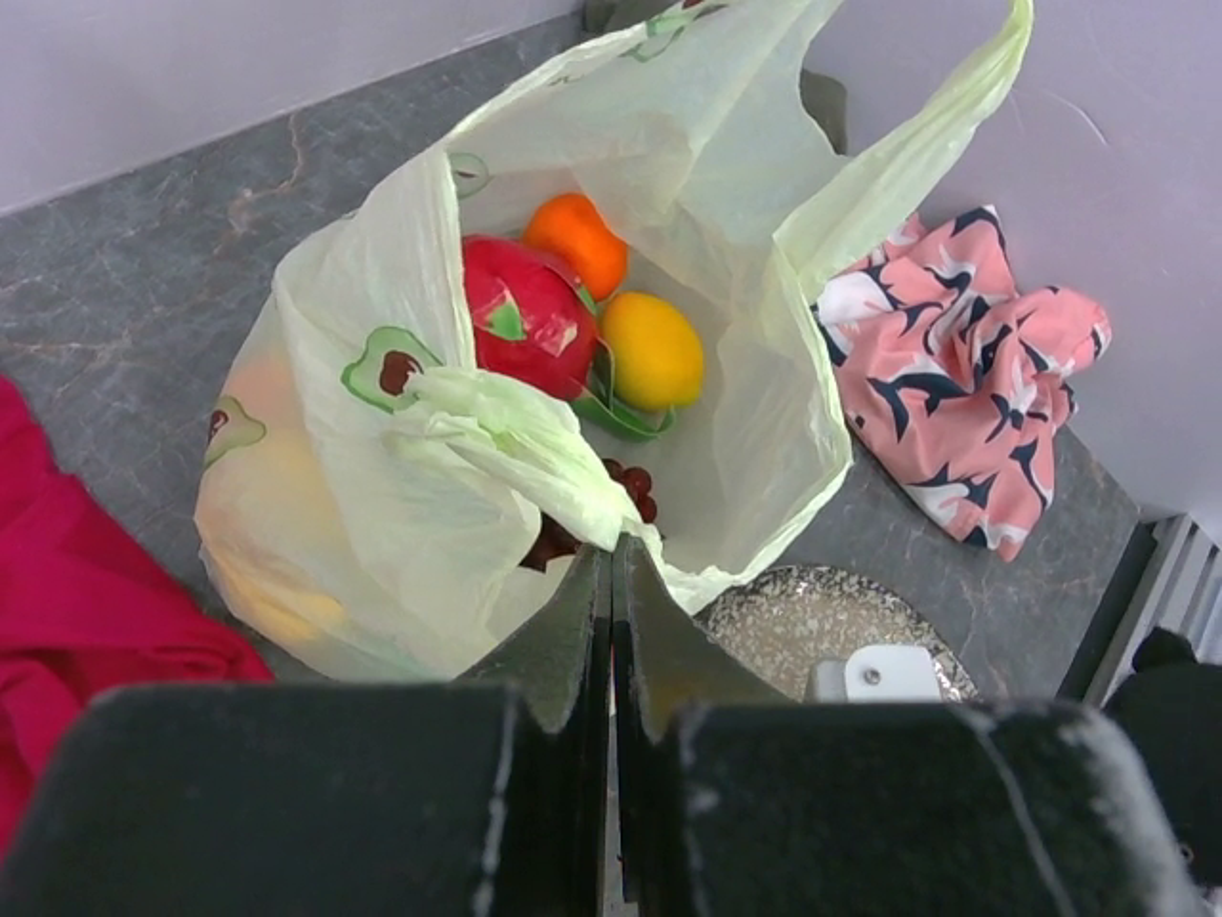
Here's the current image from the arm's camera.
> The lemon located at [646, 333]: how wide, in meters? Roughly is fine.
0.06 meters
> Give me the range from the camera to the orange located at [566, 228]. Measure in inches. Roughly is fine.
19 inches
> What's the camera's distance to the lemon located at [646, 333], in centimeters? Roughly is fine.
49 centimeters
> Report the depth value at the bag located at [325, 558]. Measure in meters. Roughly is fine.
0.34 meters
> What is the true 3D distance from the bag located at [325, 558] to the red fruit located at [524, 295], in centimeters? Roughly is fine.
18 centimeters
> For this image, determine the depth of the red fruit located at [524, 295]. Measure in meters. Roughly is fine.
0.42 meters
